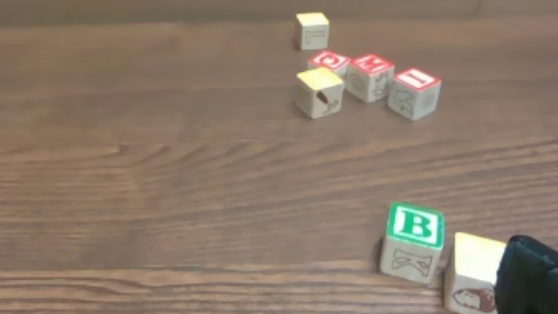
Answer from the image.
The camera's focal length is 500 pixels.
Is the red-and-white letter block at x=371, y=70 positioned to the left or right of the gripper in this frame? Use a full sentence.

Relative to the gripper, the red-and-white letter block at x=371, y=70 is on the right.

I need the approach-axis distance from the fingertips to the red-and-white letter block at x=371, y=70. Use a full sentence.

Looking down the gripper's axis, the fingertips are behind the red-and-white letter block at x=371, y=70 by 32.4 centimetres.

